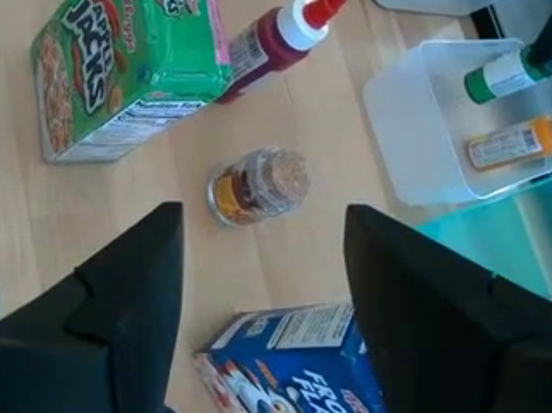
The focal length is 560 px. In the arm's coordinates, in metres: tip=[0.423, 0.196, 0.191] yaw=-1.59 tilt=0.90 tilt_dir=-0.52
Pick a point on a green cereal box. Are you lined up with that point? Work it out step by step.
Green cereal box: at (127, 48)
Where the gripper would land if lowered straight down: (20, 310)
Offset right in the image ≈ 0.005 m
Offset up in the image ≈ 0.094 m
Image right, in the arm's axes = (cos(yaw), sin(yaw)) = (cos(-1.59), sin(-1.59)) = (-0.019, -1.000)
Image up, in the arm's axes = (-sin(yaw), cos(yaw)) = (1.000, -0.019)
Move = offset right * image right + offset up * image up = 0.005 * (-0.019, -1.000) + 0.094 * (1.000, -0.019) = (0.094, -0.007) m
Target = tip + move = (0.423, 0.196) + (0.094, -0.007) = (0.517, 0.189) m
Length of the move = sqrt(0.094^2 + (-0.007)^2) = 0.094 m
Lined up (within 0.02 m)? 0.094 >= 0.02, so no
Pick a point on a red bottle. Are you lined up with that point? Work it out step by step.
Red bottle: at (276, 41)
Where the gripper would land if lowered straight down: (20, 310)
Offset right in the image ≈ 0.106 m
Offset up in the image ≈ 0.146 m
Image right, in the arm's axes = (cos(yaw), sin(yaw)) = (cos(-1.59), sin(-1.59)) = (-0.019, -1.000)
Image up, in the arm's axes = (-sin(yaw), cos(yaw)) = (1.000, -0.019)
Move = offset right * image right + offset up * image up = 0.106 * (-0.019, -1.000) + 0.146 * (1.000, -0.019) = (0.144, -0.109) m
Target = tip + move = (0.423, 0.196) + (0.144, -0.109) = (0.567, 0.087) m
Length of the move = sqrt(0.144^2 + (-0.109)^2) = 0.181 m
Lined up (within 0.02 m)? 0.181 >= 0.02, so no
